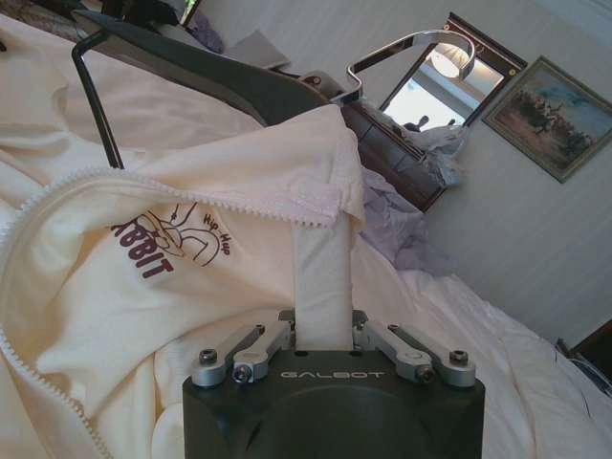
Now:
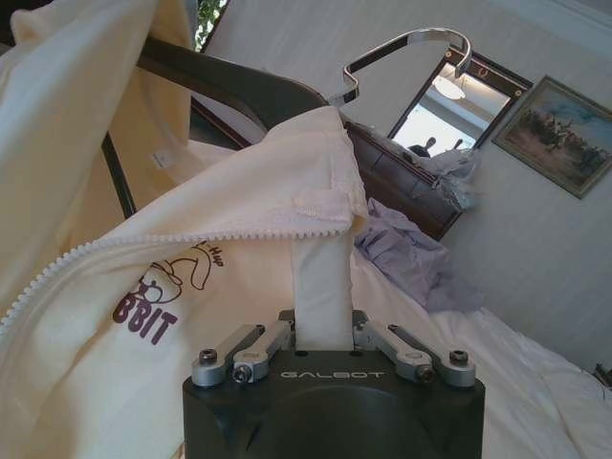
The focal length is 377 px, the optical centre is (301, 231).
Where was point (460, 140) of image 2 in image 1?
[453, 120]
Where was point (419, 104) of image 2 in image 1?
[412, 79]
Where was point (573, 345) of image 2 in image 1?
[540, 324]
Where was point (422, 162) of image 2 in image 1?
[411, 136]
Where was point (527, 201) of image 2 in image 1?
[510, 182]
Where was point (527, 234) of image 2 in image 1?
[507, 215]
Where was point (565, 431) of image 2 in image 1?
[513, 383]
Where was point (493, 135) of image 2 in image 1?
[484, 114]
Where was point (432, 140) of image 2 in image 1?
[425, 118]
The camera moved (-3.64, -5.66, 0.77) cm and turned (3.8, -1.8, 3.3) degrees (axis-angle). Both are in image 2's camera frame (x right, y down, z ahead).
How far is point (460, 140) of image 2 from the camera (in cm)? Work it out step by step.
Same point in image 1: (453, 120)
Lens distortion: small
Corrected for the turn = (453, 120) rotated by (-3.8, 1.8, -3.3) degrees = (458, 137)
Disparity in y = 137 - 140 = -3 px, too small to triangulate
Depth by eye: about 301.8 cm
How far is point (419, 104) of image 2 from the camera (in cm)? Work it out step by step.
Same point in image 1: (412, 79)
Lens distortion: small
Corrected for the turn = (412, 79) rotated by (-3.8, 1.8, -3.3) degrees = (414, 100)
Disparity in x = 414 - 419 = -5 px, too small to triangulate
Depth by eye: about 312.8 cm
